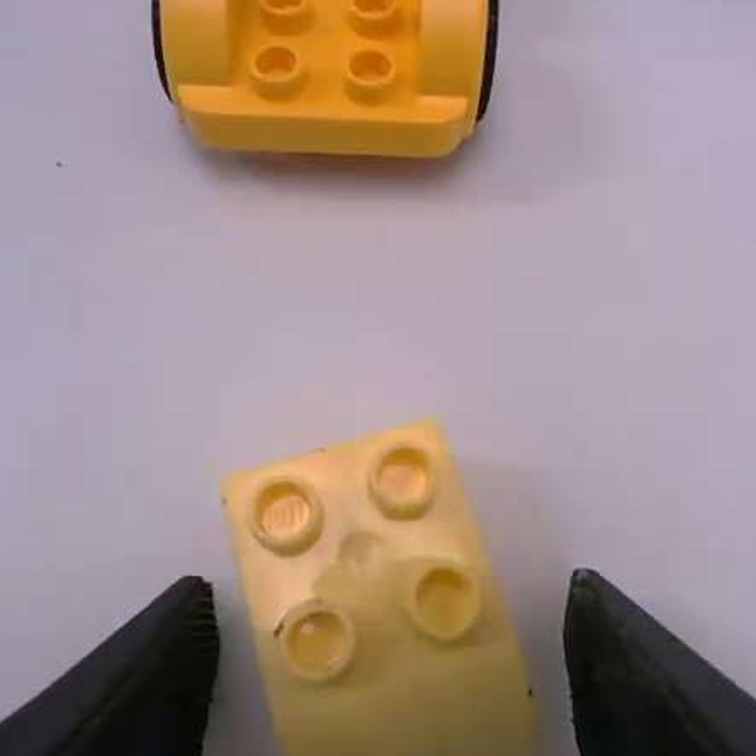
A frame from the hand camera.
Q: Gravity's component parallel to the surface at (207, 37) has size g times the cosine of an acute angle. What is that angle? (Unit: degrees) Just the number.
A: 51
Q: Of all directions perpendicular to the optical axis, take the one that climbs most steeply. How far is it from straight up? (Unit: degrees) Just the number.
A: 69
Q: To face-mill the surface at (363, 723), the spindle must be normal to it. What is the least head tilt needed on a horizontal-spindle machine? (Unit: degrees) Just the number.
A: 79
